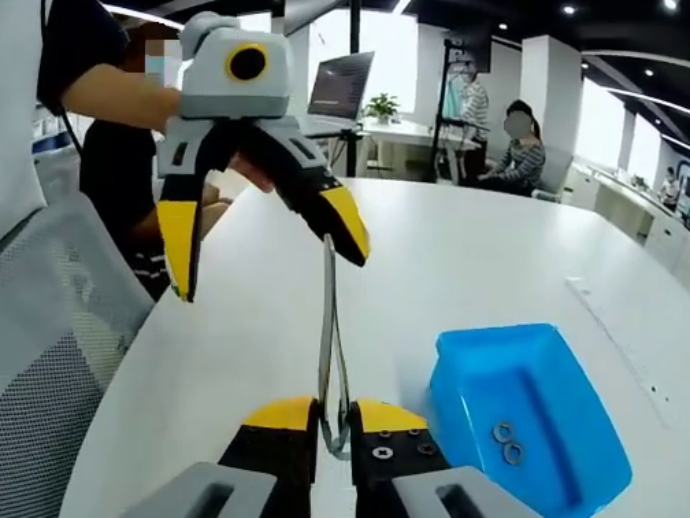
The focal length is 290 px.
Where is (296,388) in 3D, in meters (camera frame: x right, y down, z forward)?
(-0.038, 0.102, 0.210)

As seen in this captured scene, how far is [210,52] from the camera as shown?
5.10 inches

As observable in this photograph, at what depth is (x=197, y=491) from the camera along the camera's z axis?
0.042 m

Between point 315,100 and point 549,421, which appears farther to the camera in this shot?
point 315,100

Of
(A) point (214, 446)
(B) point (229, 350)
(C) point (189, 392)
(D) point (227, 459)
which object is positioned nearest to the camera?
(D) point (227, 459)

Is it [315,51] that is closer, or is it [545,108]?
[545,108]

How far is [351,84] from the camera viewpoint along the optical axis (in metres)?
0.760

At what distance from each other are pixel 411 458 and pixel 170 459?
181 millimetres

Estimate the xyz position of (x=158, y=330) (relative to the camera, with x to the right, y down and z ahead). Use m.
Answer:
(-0.191, 0.072, 0.245)

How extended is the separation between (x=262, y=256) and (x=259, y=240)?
5.0 cm

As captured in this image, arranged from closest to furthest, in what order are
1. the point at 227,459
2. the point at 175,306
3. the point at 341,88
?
the point at 227,459, the point at 175,306, the point at 341,88

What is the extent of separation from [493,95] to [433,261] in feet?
15.097

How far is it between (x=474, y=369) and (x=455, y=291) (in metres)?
0.132

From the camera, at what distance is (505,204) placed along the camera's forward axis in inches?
25.99

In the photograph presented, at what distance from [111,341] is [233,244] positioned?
226 millimetres

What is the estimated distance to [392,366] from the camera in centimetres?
23.6

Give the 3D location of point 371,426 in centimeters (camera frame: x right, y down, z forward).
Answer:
(0.9, 5.6, 8.4)

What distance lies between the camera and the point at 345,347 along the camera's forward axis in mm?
252

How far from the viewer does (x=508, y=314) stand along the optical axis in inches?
11.72

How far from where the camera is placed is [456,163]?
2.129 meters

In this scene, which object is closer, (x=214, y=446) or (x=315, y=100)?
(x=214, y=446)

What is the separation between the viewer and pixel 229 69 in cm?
14.1

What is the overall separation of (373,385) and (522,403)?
0.135m
